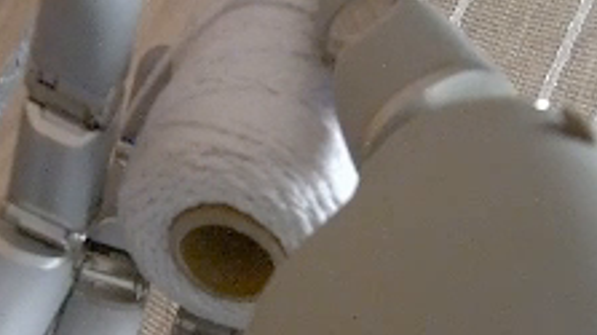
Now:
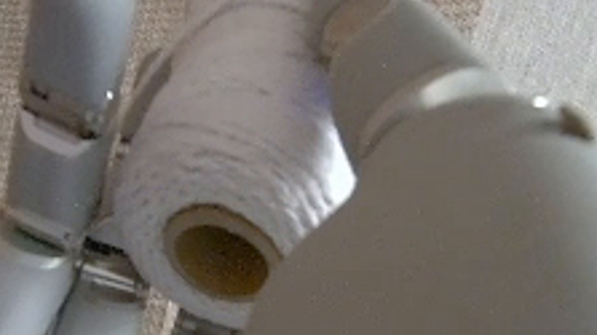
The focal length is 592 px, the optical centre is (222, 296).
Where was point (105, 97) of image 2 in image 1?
moved
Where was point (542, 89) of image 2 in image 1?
hidden
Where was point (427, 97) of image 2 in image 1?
on the gripper
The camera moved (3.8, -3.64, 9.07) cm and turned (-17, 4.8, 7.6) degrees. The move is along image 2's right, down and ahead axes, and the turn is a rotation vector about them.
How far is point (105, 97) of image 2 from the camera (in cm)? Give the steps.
In image 1: it moved, so can't triangulate
Estimated depth ≈ 10.4 cm
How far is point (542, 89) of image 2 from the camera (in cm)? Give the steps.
In image 1: hidden, so can't triangulate
Estimated depth ≈ 43.0 cm
